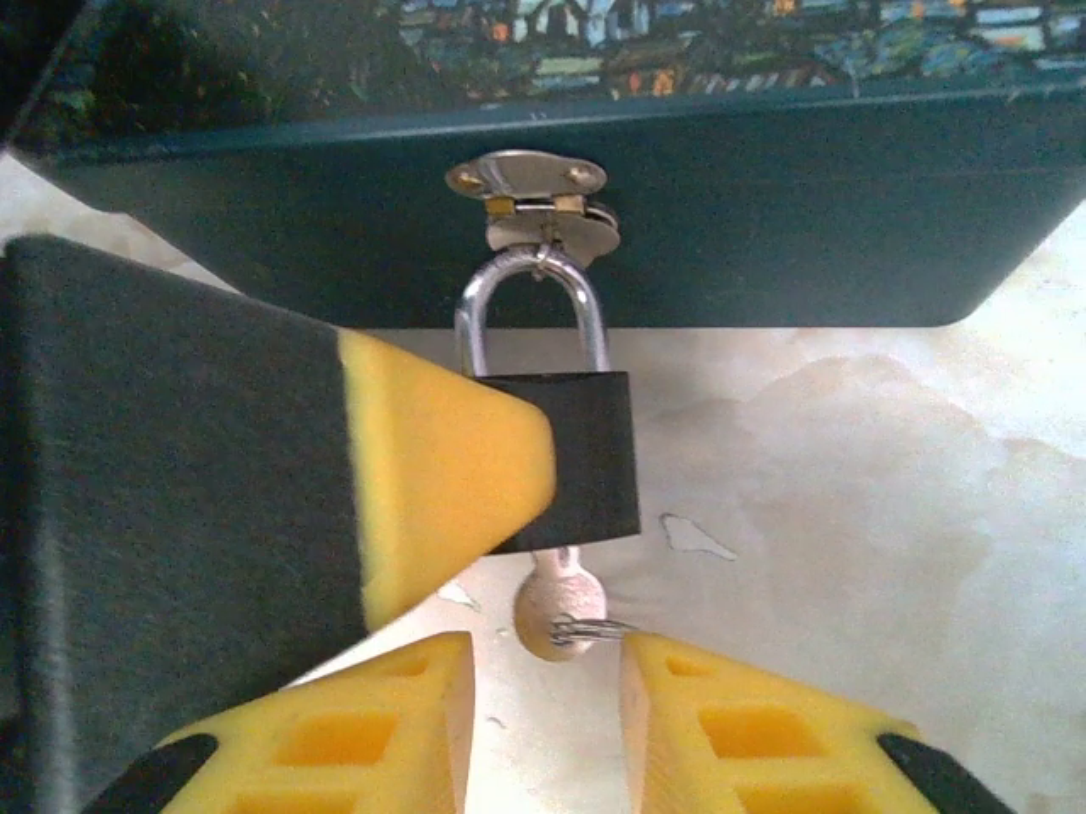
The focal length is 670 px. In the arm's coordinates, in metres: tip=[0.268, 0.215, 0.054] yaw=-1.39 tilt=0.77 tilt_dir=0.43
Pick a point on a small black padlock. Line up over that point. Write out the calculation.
Small black padlock: at (586, 450)
Where the gripper would land: (575, 656)
Offset right in the image ≈ 0.005 m
Offset up in the image ≈ 0.033 m
Image right, in the arm's axes = (cos(yaw), sin(yaw)) = (cos(-1.39), sin(-1.39)) = (0.180, -0.984)
Image up, in the arm's axes = (-sin(yaw), cos(yaw)) = (0.984, 0.180)
Move = offset right × image right + offset up × image up = 0.005 × (0.180, -0.984) + 0.033 × (0.984, 0.180) = (0.033, 0.001) m
Goal = tip + move = (0.268, 0.215) + (0.033, 0.001) = (0.301, 0.216) m
Distance to move = √(0.033² + 0.001²) = 0.033 m
Lined up to begin with (within 0.02 m)? 0.033 ≥ 0.02, so no
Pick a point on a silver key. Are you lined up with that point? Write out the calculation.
Silver key: at (557, 611)
Where the gripper would land: (575, 656)
Offset right in the image ≈ -0.003 m
Offset up in the image ≈ 0.008 m
Image right, in the arm's axes = (cos(yaw), sin(yaw)) = (cos(-1.39), sin(-1.39)) = (0.180, -0.984)
Image up, in the arm's axes = (-sin(yaw), cos(yaw)) = (0.984, 0.180)
Move = offset right × image right + offset up × image up = -0.003 × (0.180, -0.984) + 0.008 × (0.984, 0.180) = (0.007, 0.004) m
Goal = tip + move = (0.268, 0.215) + (0.007, 0.004) = (0.275, 0.219) m
Distance to move = √(0.007² + 0.004²) = 0.008 m
Lined up (within 0.02 m)? 0.008 < 0.02, so yes
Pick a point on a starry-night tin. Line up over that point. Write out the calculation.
Starry-night tin: at (764, 221)
Where the gripper would land: (575, 656)
Offset right in the image ≈ 0.036 m
Offset up in the image ≈ 0.067 m
Image right, in the arm's axes = (cos(yaw), sin(yaw)) = (cos(-1.39), sin(-1.39)) = (0.180, -0.984)
Image up, in the arm's axes = (-sin(yaw), cos(yaw)) = (0.984, 0.180)
Move = offset right × image right + offset up × image up = 0.036 × (0.180, -0.984) + 0.067 × (0.984, 0.180) = (0.072, -0.023) m
Goal = tip + move = (0.268, 0.215) + (0.072, -0.023) = (0.340, 0.192) m
Distance to move = √(0.072² + (-0.023)²) = 0.076 m
Lined up to begin with (within 0.02 m)? 0.076 ≥ 0.02, so no
